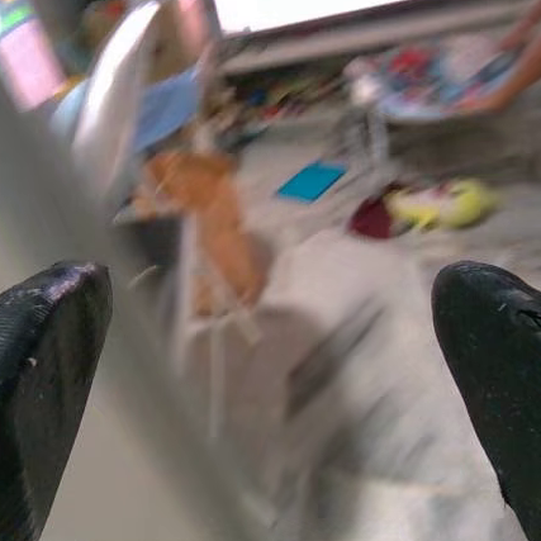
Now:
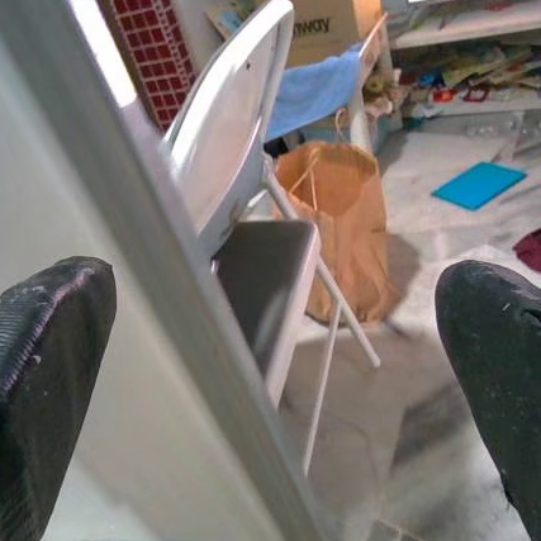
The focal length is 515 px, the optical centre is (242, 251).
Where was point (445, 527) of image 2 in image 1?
[340, 457]
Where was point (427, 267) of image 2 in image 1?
[283, 254]
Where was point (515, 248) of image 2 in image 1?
[349, 228]
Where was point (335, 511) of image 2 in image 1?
[246, 472]
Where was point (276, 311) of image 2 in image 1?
[175, 284]
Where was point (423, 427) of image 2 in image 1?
[307, 382]
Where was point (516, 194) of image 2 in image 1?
[342, 185]
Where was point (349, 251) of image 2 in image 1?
[217, 243]
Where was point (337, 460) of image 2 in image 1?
[239, 428]
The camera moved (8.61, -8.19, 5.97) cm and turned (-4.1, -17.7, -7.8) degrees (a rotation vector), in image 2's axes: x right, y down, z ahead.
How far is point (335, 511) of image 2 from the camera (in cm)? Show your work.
In image 1: (246, 472)
Lens distortion: small
With the camera's turn undone = (246, 472) rotated by (4.1, 17.7, 7.8) degrees = (379, 447)
Disparity in y = 447 − 511 = -64 px
Pixels from centre = 447 − 251 = 196 px
Depth = (focal length × move down − pixels from centre × move ahead) ÷ disparity = (515 × (-8.19) − 196 × 5.97) ÷ (-64) = (-4217.85 − 1170.12) ÷ (-64) = -5387.97 ÷ (-64) = 84.2 cm
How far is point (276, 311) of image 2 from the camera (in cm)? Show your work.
In image 1: (175, 284)
Lens distortion: small
With the camera's turn undone = (175, 284) rotated by (4.1, 17.7, 7.8) degrees = (334, 249)
Disparity in y = 249 − 311 = -62 px
Pixels from centre = 249 − 251 = -2 px
Depth = (focal length × move down − pixels from centre × move ahead) ÷ disparity = (515 × (-8.19) − (-2) × 5.97) ÷ (-62) = (-4217.85 − (-11.94)) ÷ (-62) = -4205.91 ÷ (-62) = 67.8 cm
